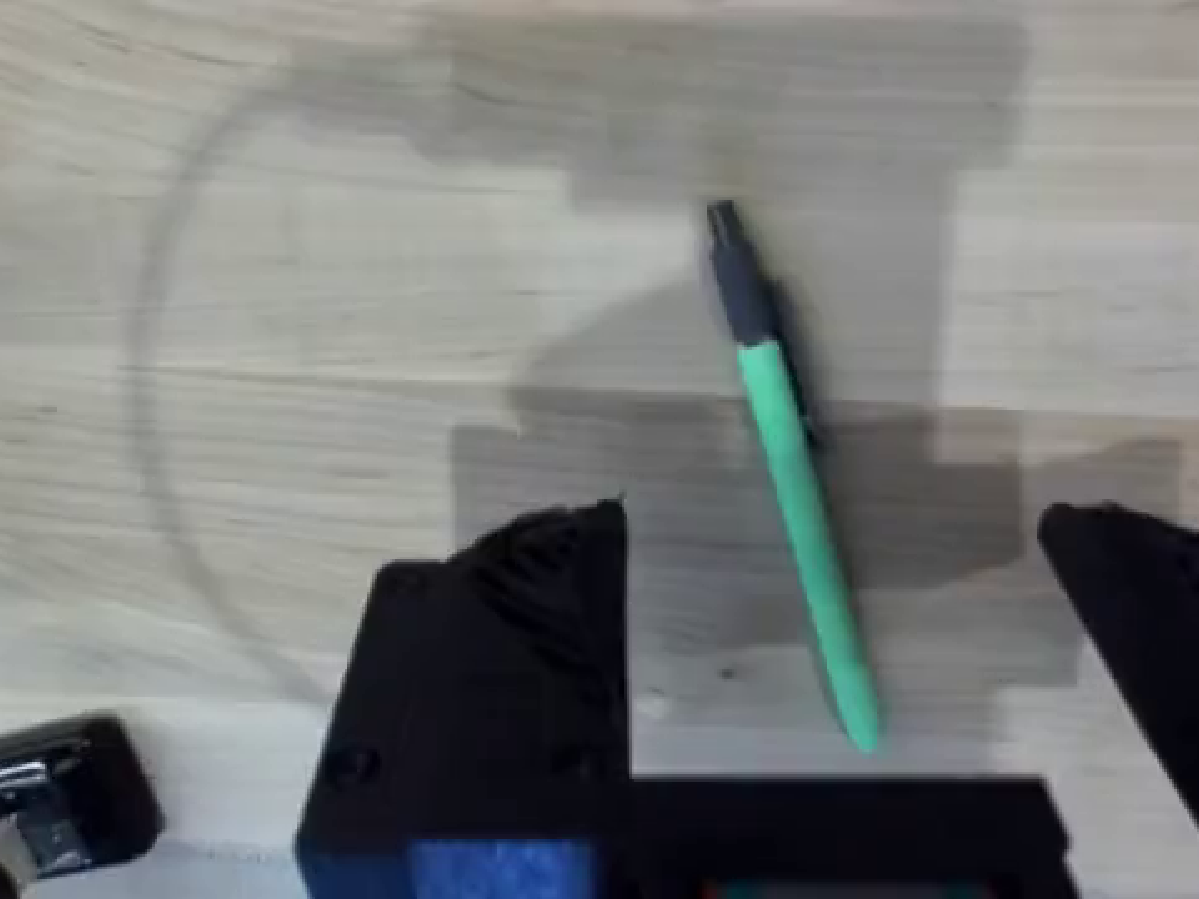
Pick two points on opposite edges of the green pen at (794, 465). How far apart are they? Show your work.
Physical size ≈ 14.7 cm
Edges: (723, 200), (871, 750)
Apparent size = √((871 - 723)² + (750 - 200)²) = 570 px
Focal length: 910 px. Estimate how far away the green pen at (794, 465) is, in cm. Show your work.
Distance = focal length × physical size / apparent size = 910 × 14.7 / 570 = 23.5 cm
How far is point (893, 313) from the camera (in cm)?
21.9
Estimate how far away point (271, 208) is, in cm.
21.7
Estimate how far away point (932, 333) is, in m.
0.219
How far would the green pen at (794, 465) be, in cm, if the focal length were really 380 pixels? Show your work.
Distance = focal length × physical size / apparent size = 380 × 14.7 / 570 = 9.8 cm
